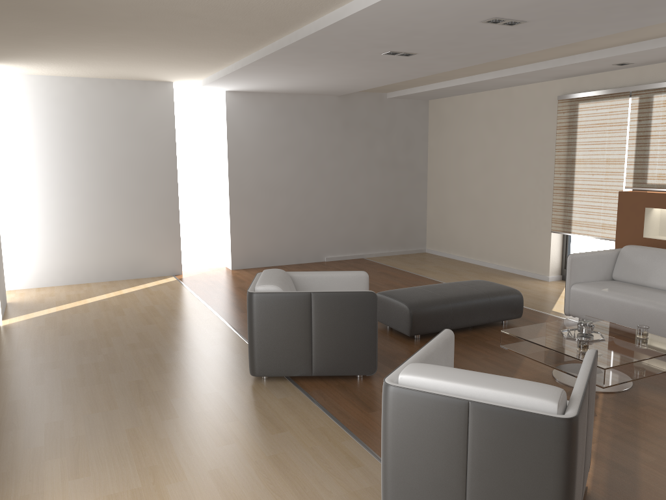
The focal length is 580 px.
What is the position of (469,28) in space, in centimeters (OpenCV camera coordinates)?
(101, -164, 427)

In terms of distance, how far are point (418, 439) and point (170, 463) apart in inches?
56.6

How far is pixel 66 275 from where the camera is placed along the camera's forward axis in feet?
24.2

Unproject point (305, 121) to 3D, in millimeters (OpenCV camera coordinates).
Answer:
(-408, -1898, 8524)

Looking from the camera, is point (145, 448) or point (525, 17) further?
point (525, 17)

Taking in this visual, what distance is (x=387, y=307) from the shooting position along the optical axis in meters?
5.23

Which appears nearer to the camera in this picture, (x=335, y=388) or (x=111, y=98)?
(x=335, y=388)

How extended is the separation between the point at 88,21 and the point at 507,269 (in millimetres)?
6011

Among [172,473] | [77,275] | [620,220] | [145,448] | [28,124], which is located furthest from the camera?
[77,275]

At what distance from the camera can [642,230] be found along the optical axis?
608 cm

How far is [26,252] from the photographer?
7.13 meters

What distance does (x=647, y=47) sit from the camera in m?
5.15

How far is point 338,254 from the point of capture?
357 inches

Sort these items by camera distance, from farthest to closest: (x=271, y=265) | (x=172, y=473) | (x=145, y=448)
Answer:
(x=271, y=265) > (x=145, y=448) > (x=172, y=473)

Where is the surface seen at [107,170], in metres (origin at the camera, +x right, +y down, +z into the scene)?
(-2.90, -1.02, 7.42)

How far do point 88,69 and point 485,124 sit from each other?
207 inches

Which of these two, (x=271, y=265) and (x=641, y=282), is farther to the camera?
(x=271, y=265)

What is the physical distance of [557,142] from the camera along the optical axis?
7.10 m

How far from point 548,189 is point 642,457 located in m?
4.78

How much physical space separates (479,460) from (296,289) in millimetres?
2694

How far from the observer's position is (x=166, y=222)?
25.7 feet

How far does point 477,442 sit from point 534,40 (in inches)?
144

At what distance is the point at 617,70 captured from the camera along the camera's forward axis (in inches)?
249
